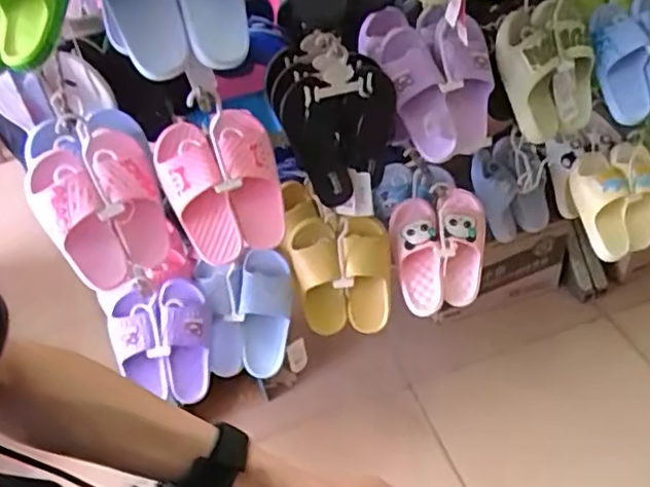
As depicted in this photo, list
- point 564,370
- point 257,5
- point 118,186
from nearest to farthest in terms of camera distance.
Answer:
point 118,186 → point 257,5 → point 564,370

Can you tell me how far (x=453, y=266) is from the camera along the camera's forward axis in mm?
1257

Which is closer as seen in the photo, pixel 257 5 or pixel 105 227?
pixel 105 227

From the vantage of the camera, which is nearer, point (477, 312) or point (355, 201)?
point (355, 201)

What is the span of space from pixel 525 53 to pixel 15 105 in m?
0.915

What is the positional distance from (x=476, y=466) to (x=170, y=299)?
870mm

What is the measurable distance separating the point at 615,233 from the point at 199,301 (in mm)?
939

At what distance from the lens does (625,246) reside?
4.638 ft

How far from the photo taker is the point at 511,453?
153.9 centimetres

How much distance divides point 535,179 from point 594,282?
0.495m

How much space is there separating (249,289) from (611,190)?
80.5cm

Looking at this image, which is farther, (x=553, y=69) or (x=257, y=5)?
(x=257, y=5)

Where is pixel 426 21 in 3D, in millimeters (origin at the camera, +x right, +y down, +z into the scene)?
(192, -422, 1192)

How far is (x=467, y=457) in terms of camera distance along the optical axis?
5.118 feet

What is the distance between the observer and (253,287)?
122.5cm

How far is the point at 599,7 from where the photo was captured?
1247mm

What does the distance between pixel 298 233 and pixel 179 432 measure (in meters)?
0.826

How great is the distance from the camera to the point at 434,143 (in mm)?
1082

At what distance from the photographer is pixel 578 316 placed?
1693 mm

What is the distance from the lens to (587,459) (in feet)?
4.917

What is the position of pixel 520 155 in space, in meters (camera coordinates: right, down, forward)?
(0.432, -0.194, 1.389)

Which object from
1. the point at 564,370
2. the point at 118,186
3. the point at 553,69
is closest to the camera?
the point at 118,186

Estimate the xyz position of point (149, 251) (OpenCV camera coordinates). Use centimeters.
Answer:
(-28.5, 1.3, 102.3)
